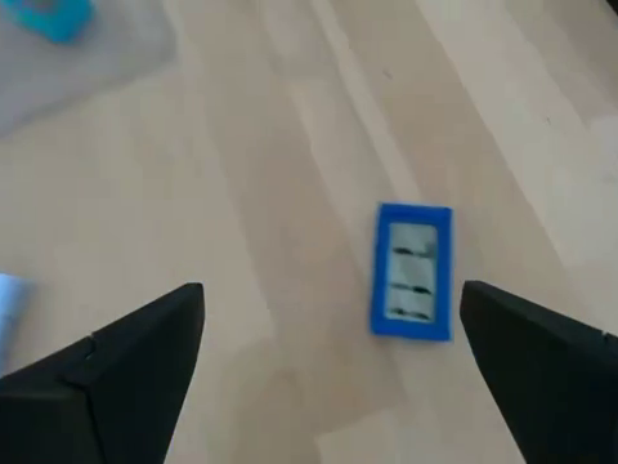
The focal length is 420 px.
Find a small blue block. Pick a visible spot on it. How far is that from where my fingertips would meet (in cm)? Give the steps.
Where the fingertips would meet: pixel (338, 301), depth ≈ 10.9 cm
Small blue block: pixel (412, 245), depth ≈ 20.2 cm
Forward = object depth - fingertip depth = 20.2 - 10.9 = 9.3 cm
Right of the fingertips ≈ 4.5 cm
Down from the fingertips ≈ -1.1 cm
Distance = sqrt(forward^2 + right^2 + down^2) = sqrt(9.3^2 + 4.5^2 + (-1.1)^2) = 10.4 cm
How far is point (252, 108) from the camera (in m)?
0.242
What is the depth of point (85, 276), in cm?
22.2
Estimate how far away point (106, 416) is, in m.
0.063
